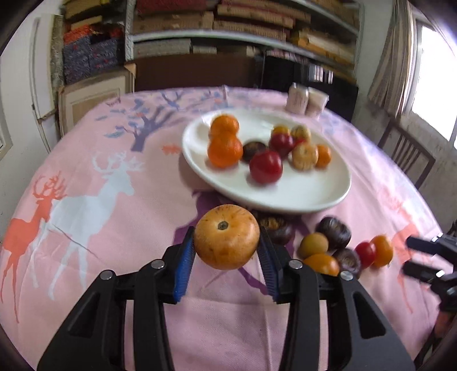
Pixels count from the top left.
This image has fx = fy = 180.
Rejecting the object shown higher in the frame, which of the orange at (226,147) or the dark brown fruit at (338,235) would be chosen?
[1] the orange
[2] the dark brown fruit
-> [2]
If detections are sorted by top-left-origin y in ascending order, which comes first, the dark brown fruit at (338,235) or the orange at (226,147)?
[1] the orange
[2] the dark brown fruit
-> [1]
